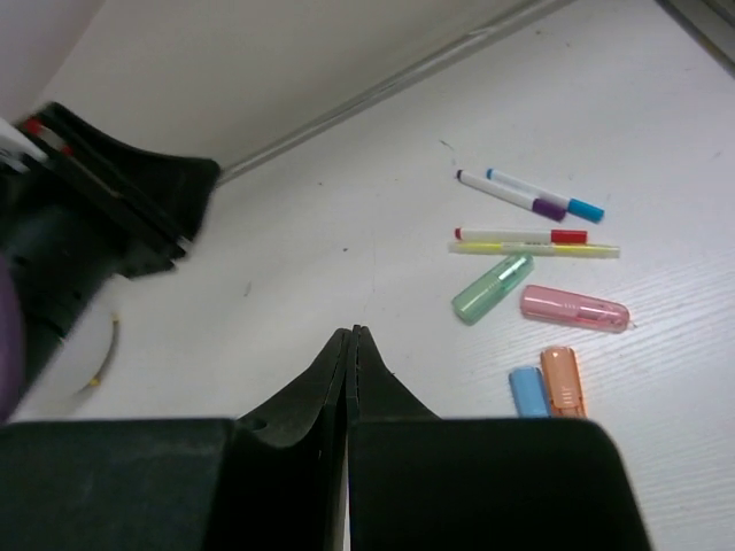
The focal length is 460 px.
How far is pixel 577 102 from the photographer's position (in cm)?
47.4

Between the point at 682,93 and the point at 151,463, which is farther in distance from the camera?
the point at 682,93

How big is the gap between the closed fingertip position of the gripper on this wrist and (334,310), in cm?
34.5

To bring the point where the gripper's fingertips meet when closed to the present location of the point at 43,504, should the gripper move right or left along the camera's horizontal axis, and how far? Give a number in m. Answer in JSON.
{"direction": "left", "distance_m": 0.017}

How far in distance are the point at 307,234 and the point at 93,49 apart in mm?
313

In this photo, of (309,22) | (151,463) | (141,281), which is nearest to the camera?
(151,463)

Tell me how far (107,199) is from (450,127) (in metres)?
0.407

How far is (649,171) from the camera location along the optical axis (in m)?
0.411

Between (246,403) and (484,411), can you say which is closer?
(484,411)

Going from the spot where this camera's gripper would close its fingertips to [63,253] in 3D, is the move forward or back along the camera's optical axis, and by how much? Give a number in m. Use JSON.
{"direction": "forward", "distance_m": 0.061}

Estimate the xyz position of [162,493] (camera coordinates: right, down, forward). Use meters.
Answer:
(-0.014, 0.015, 0.031)

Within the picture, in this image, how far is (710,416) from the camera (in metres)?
0.320

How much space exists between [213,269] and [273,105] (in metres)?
0.241

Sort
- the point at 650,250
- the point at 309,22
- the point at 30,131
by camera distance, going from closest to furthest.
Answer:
the point at 30,131, the point at 650,250, the point at 309,22

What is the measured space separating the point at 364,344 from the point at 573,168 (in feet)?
1.307

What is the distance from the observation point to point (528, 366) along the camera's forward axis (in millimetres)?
384

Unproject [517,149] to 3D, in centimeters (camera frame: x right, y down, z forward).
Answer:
(15.7, -13.7, 48.0)

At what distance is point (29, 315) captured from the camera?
195 mm

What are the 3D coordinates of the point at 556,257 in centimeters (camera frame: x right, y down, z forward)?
(17.1, -1.9, 41.4)

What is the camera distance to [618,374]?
355 mm

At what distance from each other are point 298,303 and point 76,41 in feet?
1.248

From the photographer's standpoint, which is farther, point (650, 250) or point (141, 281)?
point (141, 281)

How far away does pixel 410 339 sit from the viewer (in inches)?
17.36

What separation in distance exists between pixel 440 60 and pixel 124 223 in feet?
1.614

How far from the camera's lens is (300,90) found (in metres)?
0.612

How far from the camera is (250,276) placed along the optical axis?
56.6 cm

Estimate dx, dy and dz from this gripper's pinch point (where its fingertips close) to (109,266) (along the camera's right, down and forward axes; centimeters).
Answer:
(-13.0, -2.5, 8.4)
